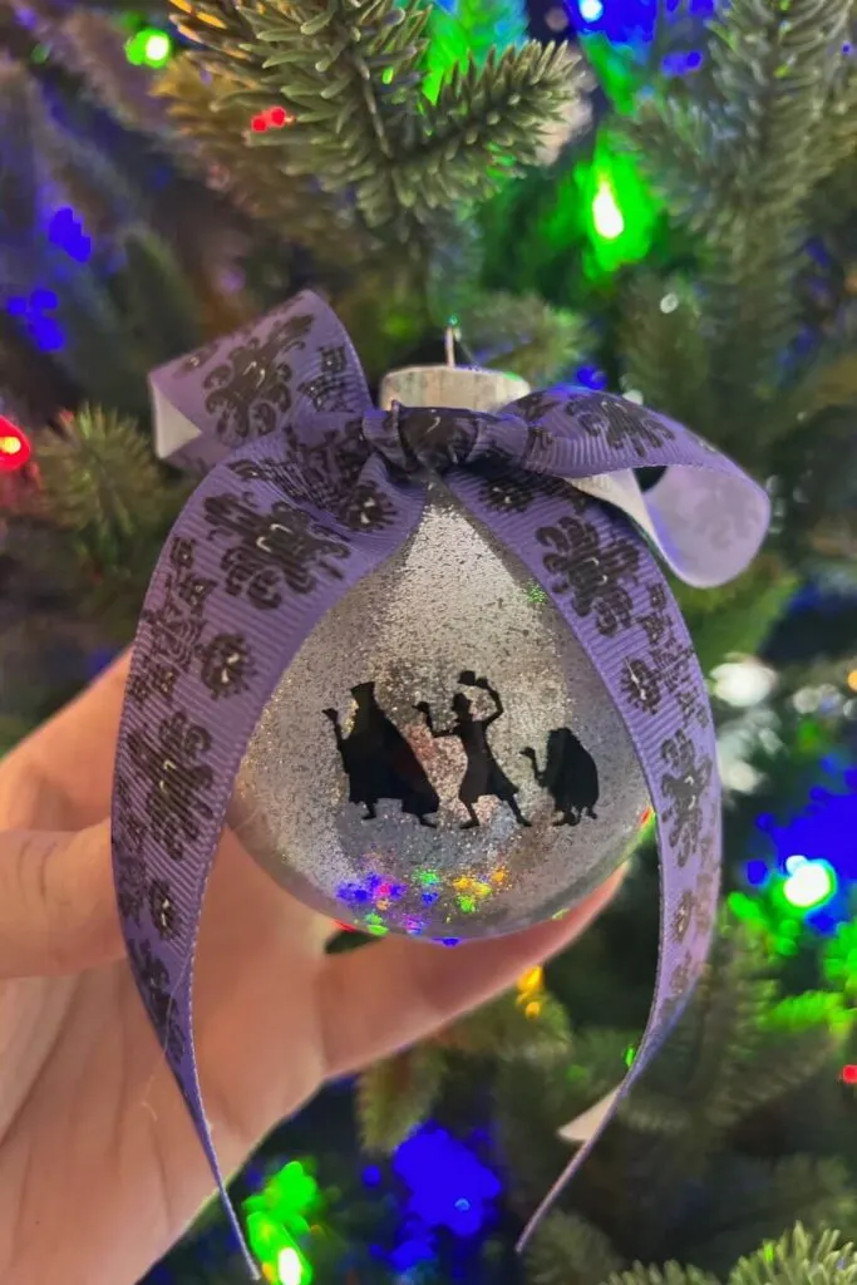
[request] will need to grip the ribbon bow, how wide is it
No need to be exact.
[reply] 122 millimeters
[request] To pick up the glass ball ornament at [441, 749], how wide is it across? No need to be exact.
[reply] 75 millimeters
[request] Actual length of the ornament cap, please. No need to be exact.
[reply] 29 millimeters
